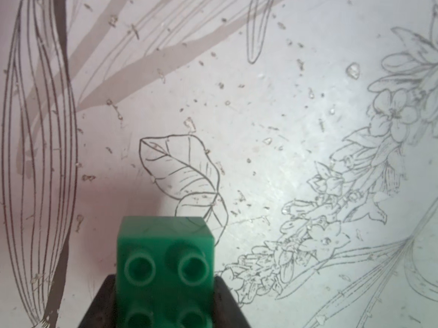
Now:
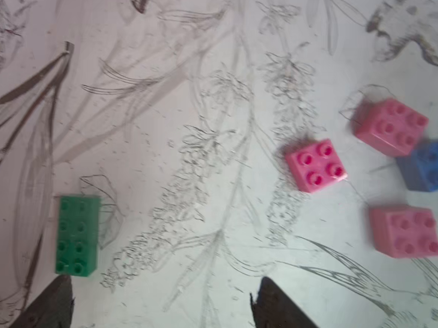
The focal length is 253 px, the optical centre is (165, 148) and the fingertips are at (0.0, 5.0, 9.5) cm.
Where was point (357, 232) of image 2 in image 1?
out of view
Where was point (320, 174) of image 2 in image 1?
out of view
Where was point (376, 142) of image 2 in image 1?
out of view
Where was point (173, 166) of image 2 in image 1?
[349, 120]
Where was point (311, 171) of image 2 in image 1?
out of view
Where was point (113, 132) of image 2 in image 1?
[222, 35]
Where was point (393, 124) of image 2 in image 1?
out of view
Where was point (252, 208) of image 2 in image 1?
out of view
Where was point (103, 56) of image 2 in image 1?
out of view
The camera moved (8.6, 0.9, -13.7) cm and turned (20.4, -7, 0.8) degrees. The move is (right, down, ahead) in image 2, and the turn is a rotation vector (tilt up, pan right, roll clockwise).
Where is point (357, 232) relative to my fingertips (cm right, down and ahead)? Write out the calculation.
In image 1: out of view, so can't triangulate
Depth by eye ≈ 21.1 cm
Right of the camera ≈ 16.1 cm
Down from the camera ≈ 6.6 cm
Offset = (right, down, depth) − fingertips = (16.1, 6.6, 21.1) − (0.0, 5.0, 9.5) = (16.1, 1.6, 11.6) cm
Between the fingers? no
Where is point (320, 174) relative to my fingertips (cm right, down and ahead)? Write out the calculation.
In image 1: out of view, so can't triangulate
Depth by eye ≈ 19.9 cm
Right of the camera = (x − centre x) × depth ÷ focal length = (320 − 165) × 19.9 ÷ 253 = 12.2 cm
Down from the camera = (y − centre y) × depth ÷ focal length = (174 − 148) × 19.9 ÷ 253 = 2.0 cm
Offset = (right, down, depth) − fingertips = (12.2, 2.0, 19.9) − (0.0, 5.0, 9.5) = (12.2, -3.0, 10.4) cm
Between the fingers? no
